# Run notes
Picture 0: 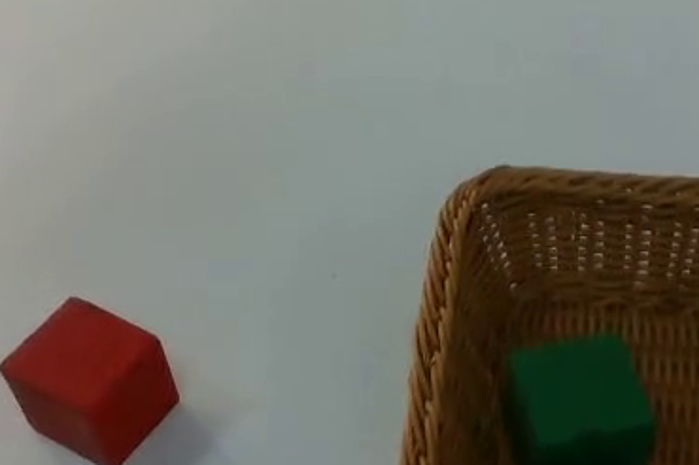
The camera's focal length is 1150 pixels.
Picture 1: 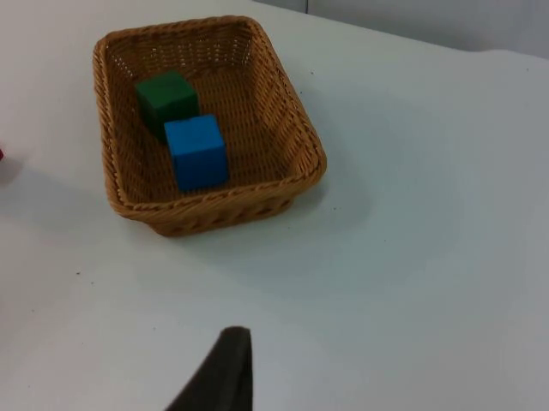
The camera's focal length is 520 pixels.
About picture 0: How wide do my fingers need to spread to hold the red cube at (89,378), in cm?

6.8 centimetres

